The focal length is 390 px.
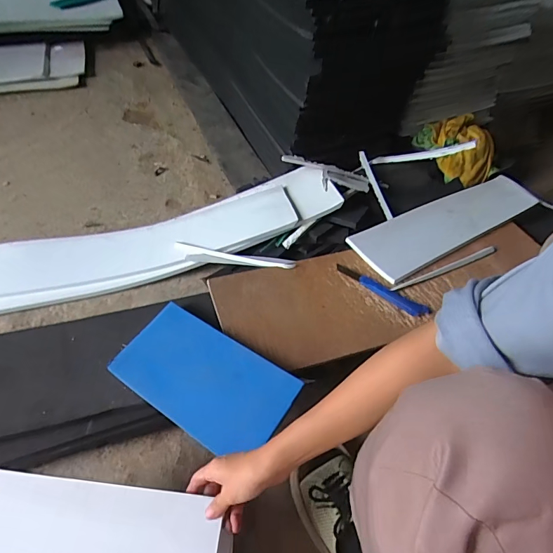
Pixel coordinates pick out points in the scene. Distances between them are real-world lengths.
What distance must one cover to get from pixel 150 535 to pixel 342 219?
26.06 inches

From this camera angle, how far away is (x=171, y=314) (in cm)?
67.2

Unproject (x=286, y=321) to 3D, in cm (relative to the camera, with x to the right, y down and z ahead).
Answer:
(1.8, 8.0, 70.2)

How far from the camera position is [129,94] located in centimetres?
140.6

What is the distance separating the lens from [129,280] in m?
0.83

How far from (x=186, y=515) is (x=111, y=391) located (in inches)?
9.55

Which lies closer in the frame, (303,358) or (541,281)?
(541,281)

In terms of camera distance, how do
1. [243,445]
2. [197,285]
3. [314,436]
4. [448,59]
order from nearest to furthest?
[314,436], [243,445], [197,285], [448,59]

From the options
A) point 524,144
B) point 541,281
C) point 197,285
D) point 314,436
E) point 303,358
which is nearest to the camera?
point 541,281

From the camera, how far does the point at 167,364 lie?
0.63 m

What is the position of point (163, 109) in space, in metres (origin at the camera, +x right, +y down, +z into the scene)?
(-0.383, -0.567, 1.323)

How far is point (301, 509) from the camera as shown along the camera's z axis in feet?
1.77

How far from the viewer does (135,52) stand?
1601 millimetres

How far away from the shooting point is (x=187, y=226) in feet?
2.97

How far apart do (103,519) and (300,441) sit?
252mm

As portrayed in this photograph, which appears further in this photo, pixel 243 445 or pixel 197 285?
pixel 197 285

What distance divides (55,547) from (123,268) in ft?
1.71

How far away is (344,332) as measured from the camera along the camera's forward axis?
68.9cm

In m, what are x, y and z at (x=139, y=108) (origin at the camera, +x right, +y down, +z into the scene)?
(-0.477, -0.585, 1.352)

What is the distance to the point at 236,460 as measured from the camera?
0.43 m

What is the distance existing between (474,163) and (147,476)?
104.6 cm

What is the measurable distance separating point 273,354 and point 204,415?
0.14 metres

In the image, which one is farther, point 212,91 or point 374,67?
point 212,91
